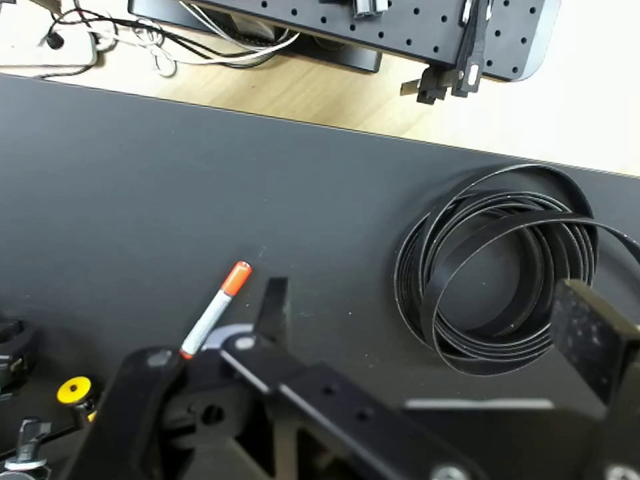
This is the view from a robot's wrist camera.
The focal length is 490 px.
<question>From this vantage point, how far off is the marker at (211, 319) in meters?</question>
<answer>Approx. 0.553m.</answer>
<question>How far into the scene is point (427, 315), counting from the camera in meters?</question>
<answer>Approx. 0.497m.</answer>
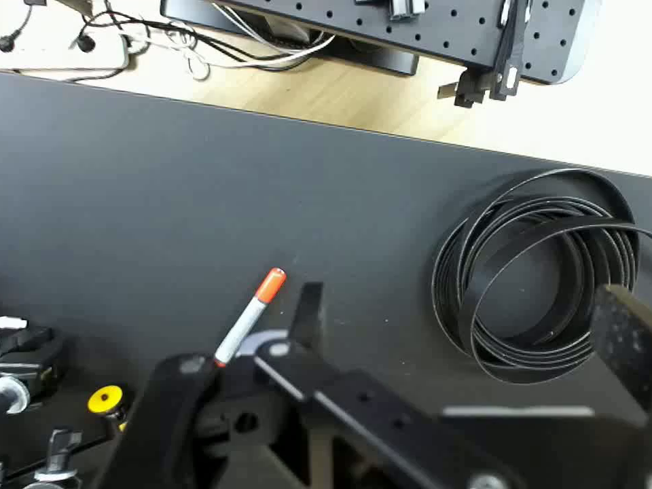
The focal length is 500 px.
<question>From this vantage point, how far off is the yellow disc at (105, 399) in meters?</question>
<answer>Approx. 0.556m.</answer>
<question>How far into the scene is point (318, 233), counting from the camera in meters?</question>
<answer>Approx. 0.549m.</answer>
